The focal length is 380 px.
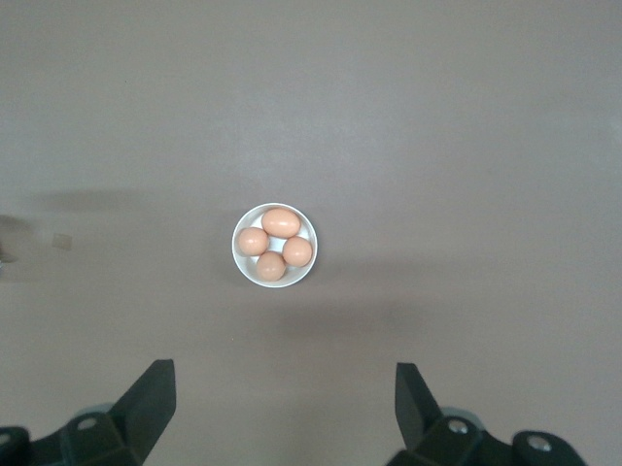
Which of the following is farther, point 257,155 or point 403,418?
point 257,155

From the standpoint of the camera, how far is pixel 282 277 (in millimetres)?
543

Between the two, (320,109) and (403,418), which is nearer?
(403,418)

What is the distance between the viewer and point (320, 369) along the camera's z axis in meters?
0.589

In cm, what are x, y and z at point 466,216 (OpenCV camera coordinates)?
(22.9, -2.6, 56.1)

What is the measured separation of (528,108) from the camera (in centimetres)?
54.3

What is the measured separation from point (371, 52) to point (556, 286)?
1.467 ft

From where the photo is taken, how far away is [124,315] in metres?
0.585

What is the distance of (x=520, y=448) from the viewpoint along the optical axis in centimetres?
9.5

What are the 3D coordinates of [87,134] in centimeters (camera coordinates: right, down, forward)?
(-33.7, -15.0, 55.8)

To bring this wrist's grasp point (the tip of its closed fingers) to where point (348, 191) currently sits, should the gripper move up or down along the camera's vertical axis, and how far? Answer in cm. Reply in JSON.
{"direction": "up", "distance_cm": 12.3}

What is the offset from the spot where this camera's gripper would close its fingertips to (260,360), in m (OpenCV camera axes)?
(-0.072, 0.138, 0.425)

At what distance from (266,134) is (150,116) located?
175 millimetres

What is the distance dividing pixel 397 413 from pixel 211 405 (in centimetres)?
53.5

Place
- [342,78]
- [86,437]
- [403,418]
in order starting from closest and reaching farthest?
1. [86,437]
2. [403,418]
3. [342,78]

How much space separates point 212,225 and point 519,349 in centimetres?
51.1

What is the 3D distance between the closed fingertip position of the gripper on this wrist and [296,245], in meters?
0.363

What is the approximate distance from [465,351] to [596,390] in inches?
8.55

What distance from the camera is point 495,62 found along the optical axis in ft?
1.762

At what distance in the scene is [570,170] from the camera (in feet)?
1.807

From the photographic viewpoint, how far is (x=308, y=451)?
60.4 cm

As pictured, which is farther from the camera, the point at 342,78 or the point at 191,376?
the point at 191,376

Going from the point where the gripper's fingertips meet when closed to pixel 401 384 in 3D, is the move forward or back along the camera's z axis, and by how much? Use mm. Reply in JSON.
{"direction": "back", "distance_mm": 28}

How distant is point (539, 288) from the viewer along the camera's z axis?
0.570 metres

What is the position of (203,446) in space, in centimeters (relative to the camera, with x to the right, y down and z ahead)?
(-17.8, 34.4, 60.5)

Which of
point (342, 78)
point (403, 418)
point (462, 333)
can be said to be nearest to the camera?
point (403, 418)

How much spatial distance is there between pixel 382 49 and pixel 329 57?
7.6cm
